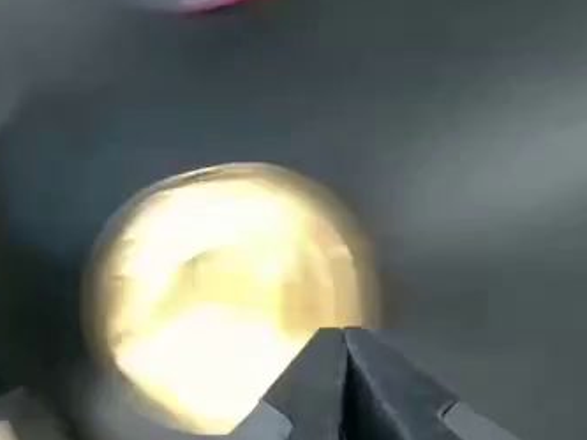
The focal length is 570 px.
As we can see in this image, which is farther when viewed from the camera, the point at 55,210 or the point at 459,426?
the point at 55,210

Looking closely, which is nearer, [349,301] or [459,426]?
[459,426]

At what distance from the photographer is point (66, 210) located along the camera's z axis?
22.0 centimetres

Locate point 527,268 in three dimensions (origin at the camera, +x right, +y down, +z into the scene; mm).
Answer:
(84, 17, 202)

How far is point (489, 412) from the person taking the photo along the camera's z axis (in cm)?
20.4

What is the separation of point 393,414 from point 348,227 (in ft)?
0.46

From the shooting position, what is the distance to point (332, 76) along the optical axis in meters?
0.21

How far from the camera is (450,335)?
206 mm

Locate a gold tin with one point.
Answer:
(230, 278)

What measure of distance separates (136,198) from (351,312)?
0.09 meters

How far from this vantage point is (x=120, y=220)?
217mm

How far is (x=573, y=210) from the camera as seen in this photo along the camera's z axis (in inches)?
7.90

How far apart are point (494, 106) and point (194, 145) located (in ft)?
0.36

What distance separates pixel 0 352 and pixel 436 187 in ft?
0.57

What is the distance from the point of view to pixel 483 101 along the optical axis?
0.667 ft

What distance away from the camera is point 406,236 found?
8.14 inches

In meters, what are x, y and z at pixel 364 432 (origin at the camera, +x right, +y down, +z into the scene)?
(0.010, 0.031, 0.082)
